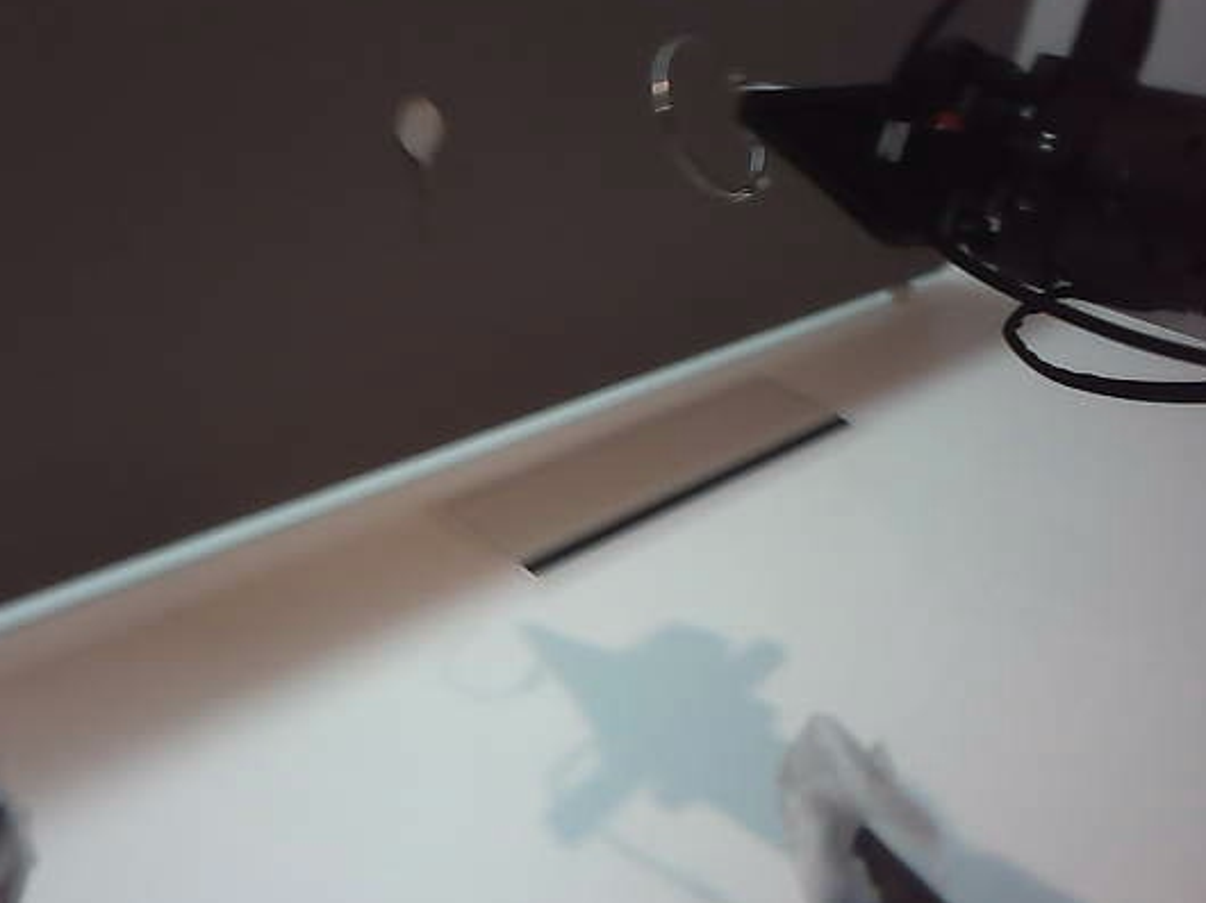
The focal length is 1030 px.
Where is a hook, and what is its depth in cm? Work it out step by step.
Location: (419, 128)
Opposite edges: (399, 106), (441, 148)
Size in the image = sqrt((441 - 399)^2 + (148 - 106)^2) = 59 px
Real size ≈ 3.7 cm
Distance = focal length * real size / size in the image = 1030 * 3.7 / 59 = 64.6 cm
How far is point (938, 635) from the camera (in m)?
0.64
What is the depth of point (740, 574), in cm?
67.8
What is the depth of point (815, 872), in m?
0.09
